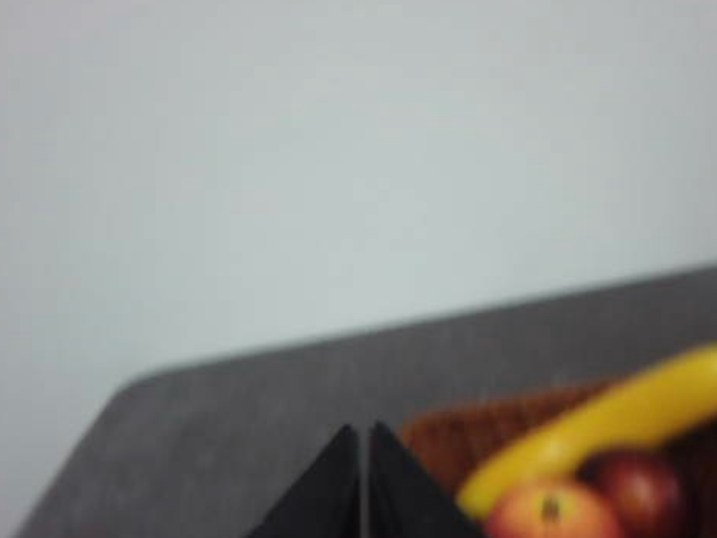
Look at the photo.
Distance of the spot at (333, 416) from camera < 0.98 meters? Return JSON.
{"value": true}
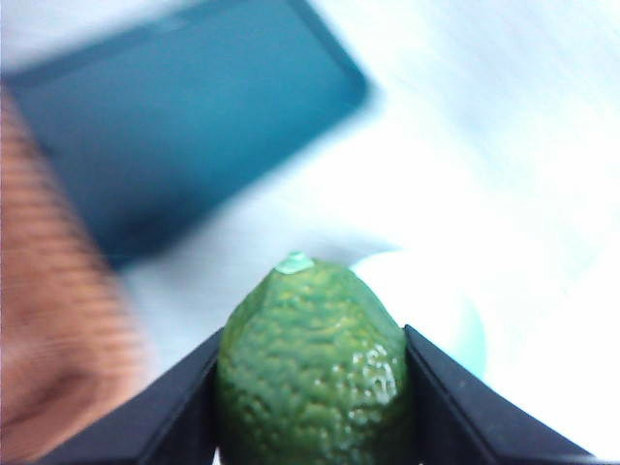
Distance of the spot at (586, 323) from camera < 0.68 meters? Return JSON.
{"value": true}
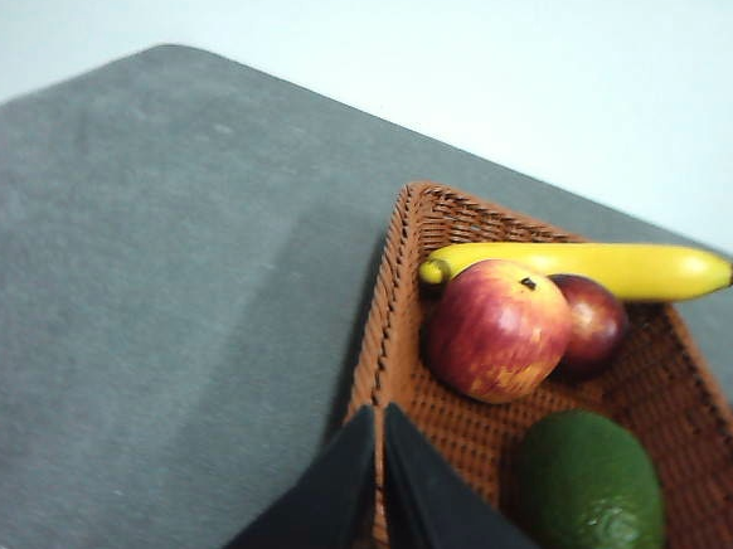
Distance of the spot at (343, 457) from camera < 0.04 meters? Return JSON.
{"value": false}
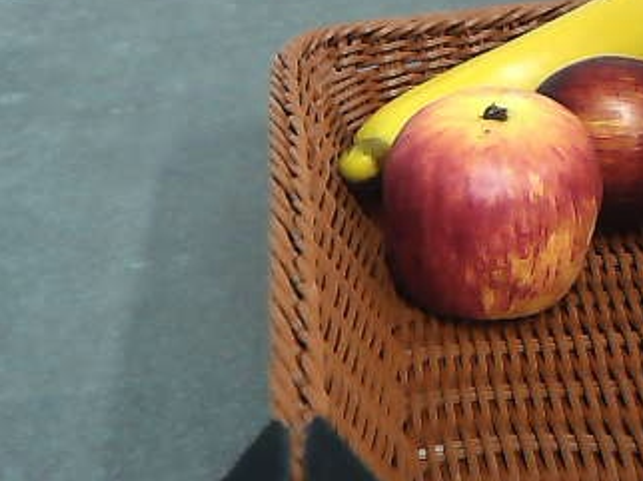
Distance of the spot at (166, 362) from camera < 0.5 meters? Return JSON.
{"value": true}
